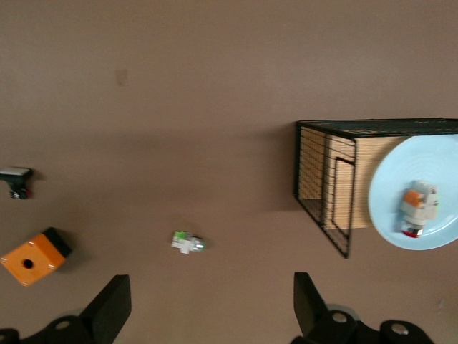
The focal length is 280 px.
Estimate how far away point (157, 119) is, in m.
0.53
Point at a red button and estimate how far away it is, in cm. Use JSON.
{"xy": [418, 208], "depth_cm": 40.3}
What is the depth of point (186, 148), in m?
0.55
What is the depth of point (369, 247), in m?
0.62
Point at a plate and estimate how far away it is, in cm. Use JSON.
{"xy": [401, 168], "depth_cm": 40.0}
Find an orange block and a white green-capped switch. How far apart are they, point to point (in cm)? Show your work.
Orange block: at (32, 259), depth ≈ 51.9 cm
White green-capped switch: at (187, 243), depth ≈ 56.1 cm
Difference in the image plane ≈ 28.9 cm
Depth difference = 56.1 - 51.9 = 4.2 cm
Distance = √(difference in the image plane² + depth difference²) = √(28.9² + 4.2²) = 29.2 cm
